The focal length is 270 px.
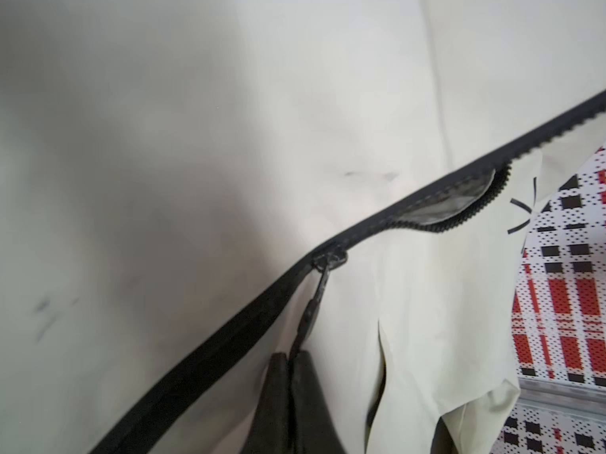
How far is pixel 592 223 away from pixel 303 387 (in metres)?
0.559

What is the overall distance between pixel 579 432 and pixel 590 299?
9.58 inches

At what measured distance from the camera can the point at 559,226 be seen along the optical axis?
17.69 inches

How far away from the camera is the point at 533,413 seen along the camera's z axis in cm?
56.2

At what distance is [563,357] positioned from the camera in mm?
526

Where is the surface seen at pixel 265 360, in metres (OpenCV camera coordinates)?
(-0.015, 0.049, 0.105)

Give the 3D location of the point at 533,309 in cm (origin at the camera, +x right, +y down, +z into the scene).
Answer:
(42.1, 14.1, 51.9)

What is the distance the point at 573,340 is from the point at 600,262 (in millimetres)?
154

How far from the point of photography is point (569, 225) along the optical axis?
0.443 m

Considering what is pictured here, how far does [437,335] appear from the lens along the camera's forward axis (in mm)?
222

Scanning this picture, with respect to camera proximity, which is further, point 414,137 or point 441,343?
point 441,343

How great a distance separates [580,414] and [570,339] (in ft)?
0.464

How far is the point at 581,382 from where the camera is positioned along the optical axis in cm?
52.5

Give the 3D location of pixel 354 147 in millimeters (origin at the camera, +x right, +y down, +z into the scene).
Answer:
(17, -24, 88)

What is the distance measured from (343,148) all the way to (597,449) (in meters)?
0.740

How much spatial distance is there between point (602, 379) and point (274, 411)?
2.367 ft

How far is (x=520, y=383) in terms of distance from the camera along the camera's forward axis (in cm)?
58.4

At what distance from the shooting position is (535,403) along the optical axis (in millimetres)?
568

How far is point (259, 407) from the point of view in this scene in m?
0.069
